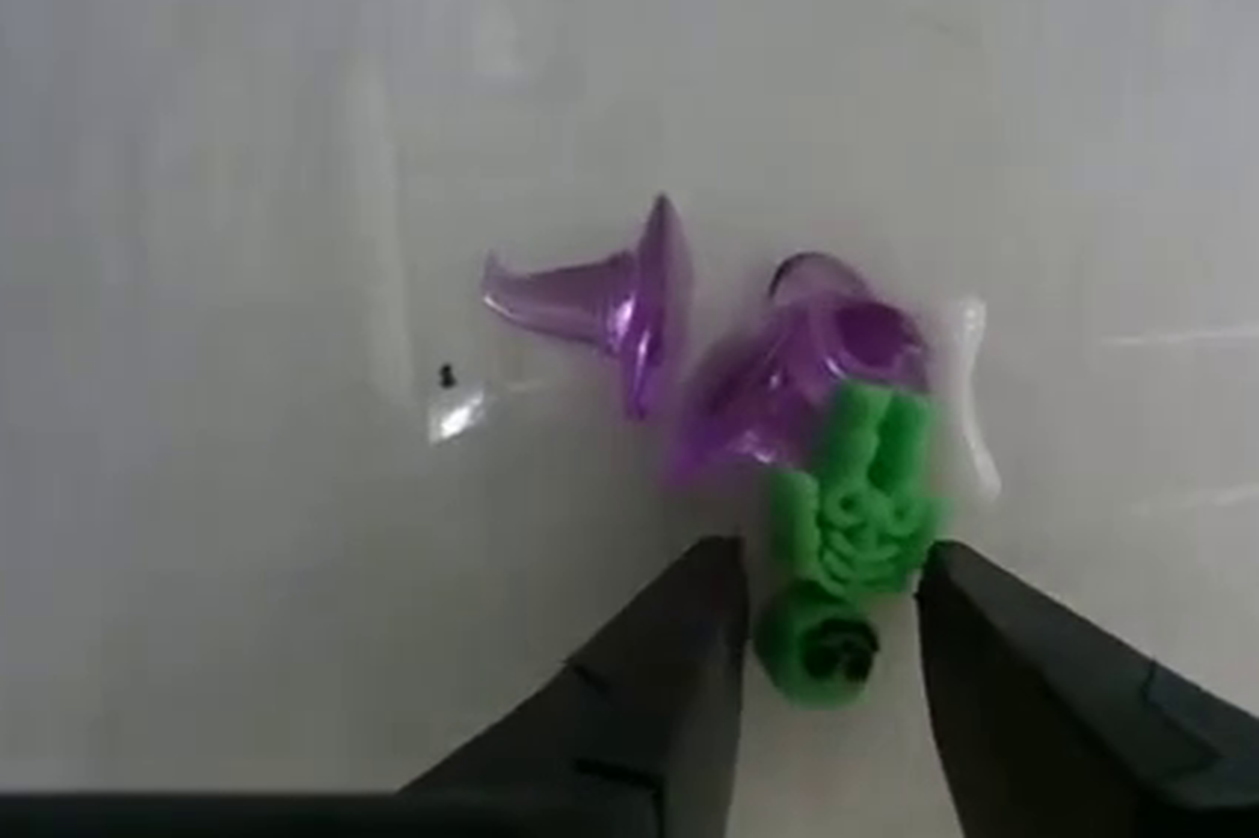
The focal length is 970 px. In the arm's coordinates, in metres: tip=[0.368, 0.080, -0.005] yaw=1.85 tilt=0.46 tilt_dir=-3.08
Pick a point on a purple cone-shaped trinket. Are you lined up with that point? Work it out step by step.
Purple cone-shaped trinket: at (596, 303)
Spot straight below the gripper: (852, 592)
Error right in the image ≈ -0.029 m
Error up in the image ≈ 0.032 m
Image right, in the arm's axes = (cos(yaw), sin(yaw)) = (cos(1.85), sin(1.85)) = (-0.276, 0.961)
Image up, in the arm's axes = (-sin(yaw), cos(yaw)) = (-0.961, -0.276)
Move = error right × image right + error up × image up = -0.029 × (-0.276, 0.961) + 0.032 × (-0.961, -0.276) = (-0.023, -0.037) m
New position = tip + move = (0.368, 0.080) + (-0.023, -0.037) = (0.345, 0.043) m
Distance to move = √((-0.023)² + (-0.037)²) = 0.044 m
Lined up (within 0.02 m)? 0.044 ≥ 0.02, so no
